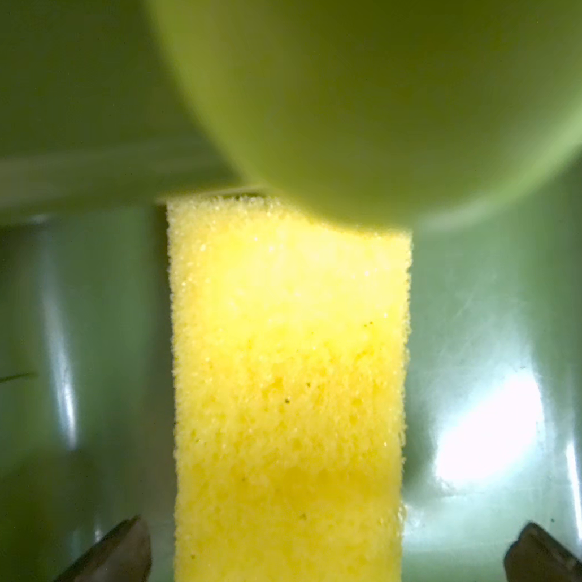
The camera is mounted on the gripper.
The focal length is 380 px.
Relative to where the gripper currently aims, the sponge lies 0.010 meters to the left and 0.023 meters up.
